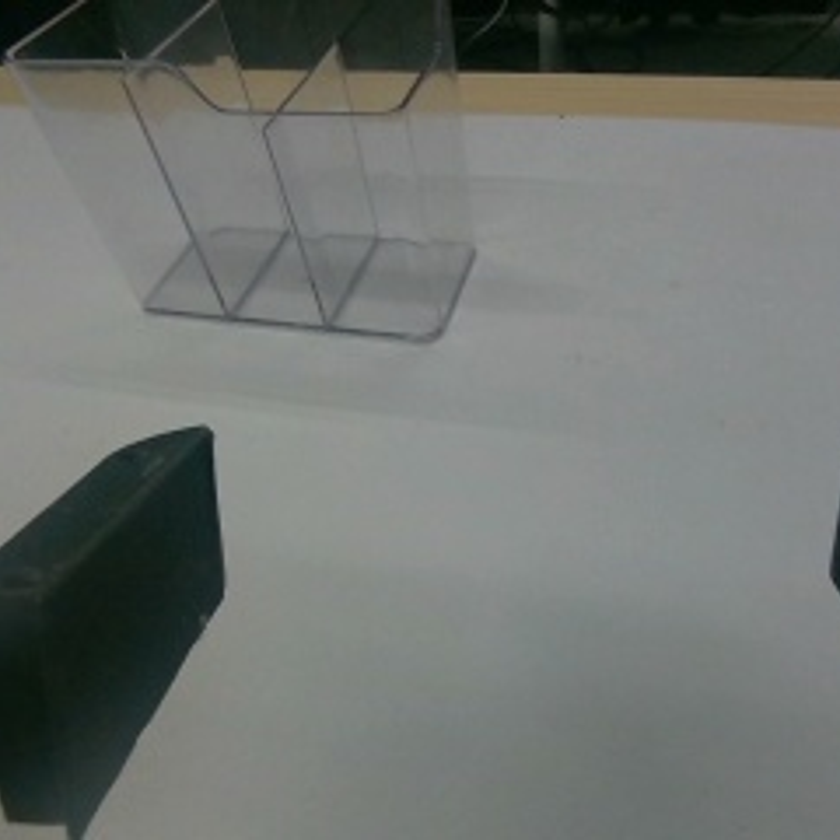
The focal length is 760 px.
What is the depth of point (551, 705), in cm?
18.2
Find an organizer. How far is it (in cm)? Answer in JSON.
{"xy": [250, 120], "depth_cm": 21.9}
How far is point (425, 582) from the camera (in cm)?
20.8
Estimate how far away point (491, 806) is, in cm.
16.8
